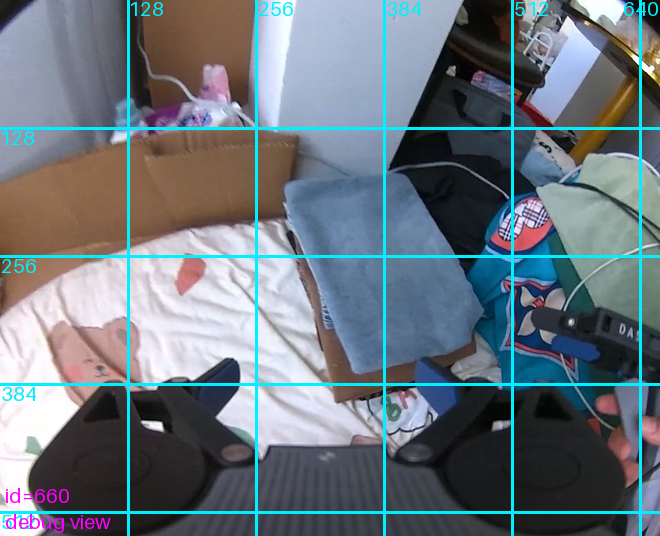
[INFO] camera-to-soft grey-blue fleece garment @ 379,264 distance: 42.0 cm
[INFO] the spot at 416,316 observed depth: 40.3 cm
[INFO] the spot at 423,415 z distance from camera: 46.5 cm
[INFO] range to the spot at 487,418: 7.9 cm
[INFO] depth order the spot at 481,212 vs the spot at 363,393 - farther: The spot at 481,212
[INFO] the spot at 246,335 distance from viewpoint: 46.4 cm
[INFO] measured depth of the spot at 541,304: 40.0 cm
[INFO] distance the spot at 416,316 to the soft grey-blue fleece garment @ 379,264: 8.6 cm
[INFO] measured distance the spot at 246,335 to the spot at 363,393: 19.9 cm
